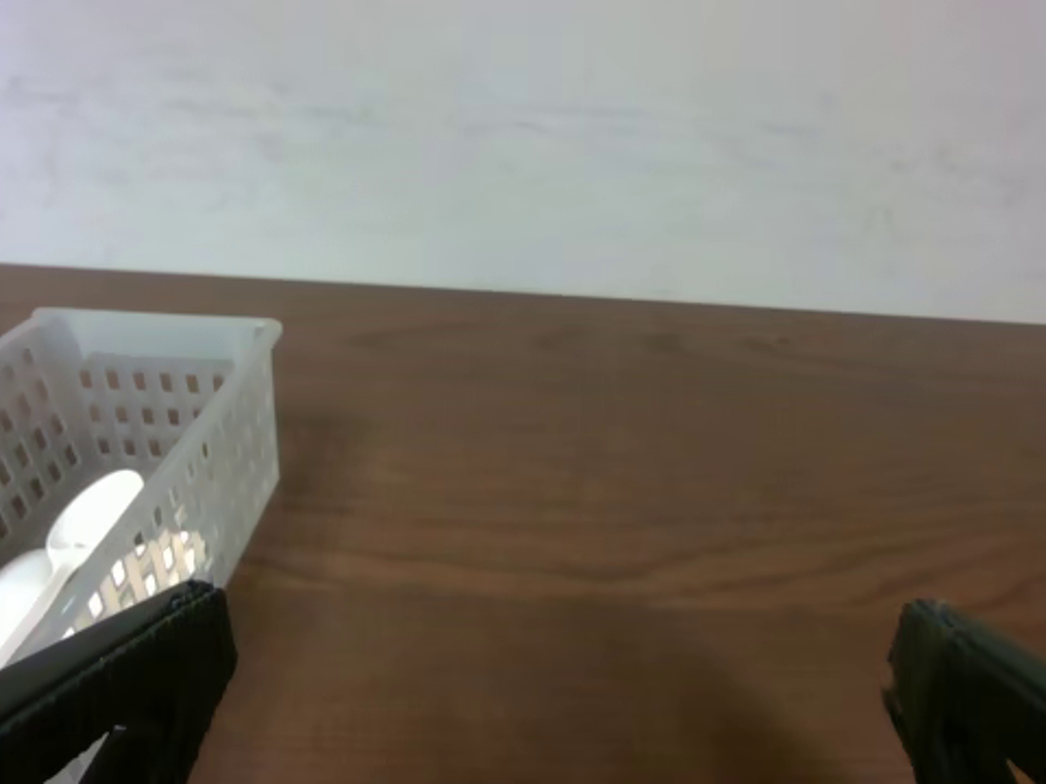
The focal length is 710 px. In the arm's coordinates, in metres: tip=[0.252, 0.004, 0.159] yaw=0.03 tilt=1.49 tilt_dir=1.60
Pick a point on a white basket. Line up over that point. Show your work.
White basket: pixel (105, 445)
Spot straight below the gripper: below the picture
Gap right in the picture ≈ -0.239 m
Gap up in the picture ≈ 0.244 m
Picture right, in the arm's axes = (cos(yaw), sin(yaw)) = (cos(0.03), sin(0.03)) = (1.000, 0.030)
Picture up, in the arm's axes = (-sin(yaw), cos(yaw)) = (-0.030, 1.000)
Move = gap right × picture right + gap up × picture up = -0.239 × (1.000, 0.030) + 0.244 × (-0.030, 1.000) = (-0.246, 0.237) m
Target = tip + move = (0.252, 0.004) + (-0.246, 0.237) = (0.006, 0.241) m
Length of the move = √((-0.246)² + 0.237²) = 0.342 m
Lined up before moving (within 0.02 m)? 0.342 ≥ 0.02, so no
